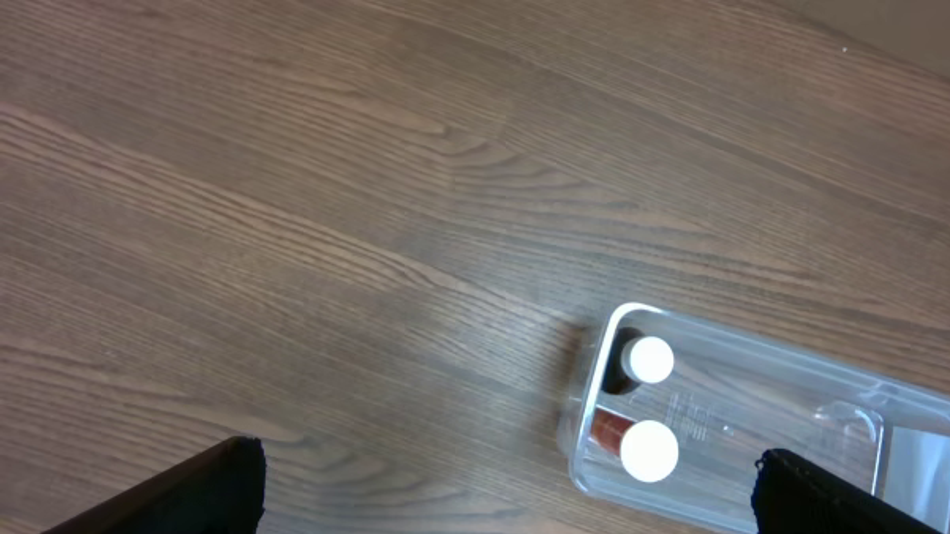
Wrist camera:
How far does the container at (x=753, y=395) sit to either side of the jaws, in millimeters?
right by 218 millimeters
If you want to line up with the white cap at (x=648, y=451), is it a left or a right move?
right
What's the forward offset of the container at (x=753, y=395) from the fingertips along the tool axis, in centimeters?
29.5 centimeters
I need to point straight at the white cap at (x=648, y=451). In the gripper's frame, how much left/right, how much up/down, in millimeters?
right by 81 millimeters and down by 142 millimeters
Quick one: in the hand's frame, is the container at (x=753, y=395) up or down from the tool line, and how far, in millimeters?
down by 215 millimeters
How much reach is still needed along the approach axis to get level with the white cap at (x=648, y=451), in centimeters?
15.2 centimeters
